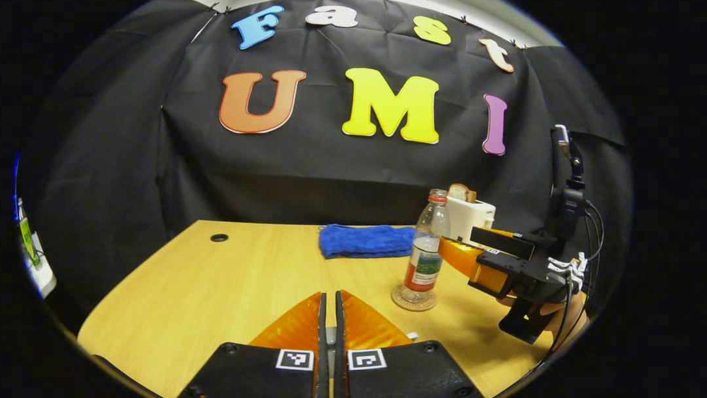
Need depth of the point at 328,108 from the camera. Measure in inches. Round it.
It's roughly 25 in from the lens.
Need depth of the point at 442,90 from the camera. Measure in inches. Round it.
It's roughly 26 in from the lens.
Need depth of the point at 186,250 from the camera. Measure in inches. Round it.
It's roughly 15 in from the lens.
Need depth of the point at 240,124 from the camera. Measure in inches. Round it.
It's roughly 24 in from the lens.
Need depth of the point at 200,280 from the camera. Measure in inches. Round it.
It's roughly 11 in from the lens.
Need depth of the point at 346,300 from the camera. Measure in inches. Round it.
It's roughly 5 in from the lens.
